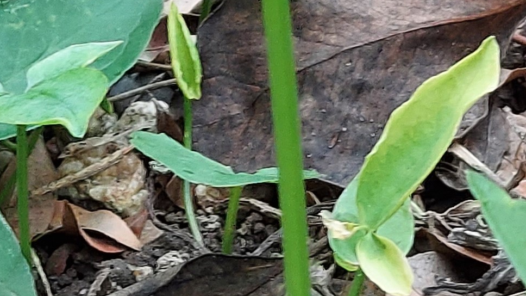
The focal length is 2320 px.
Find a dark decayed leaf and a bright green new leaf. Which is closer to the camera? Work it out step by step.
Dark decayed leaf: at (349, 48), depth ≈ 59.5 cm
Bright green new leaf: at (423, 134), depth ≈ 42.4 cm
Comparison: 42.4 < 59.5
Closer: bright green new leaf
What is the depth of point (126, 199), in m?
0.598
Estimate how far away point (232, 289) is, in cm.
54.7
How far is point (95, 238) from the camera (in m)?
0.588
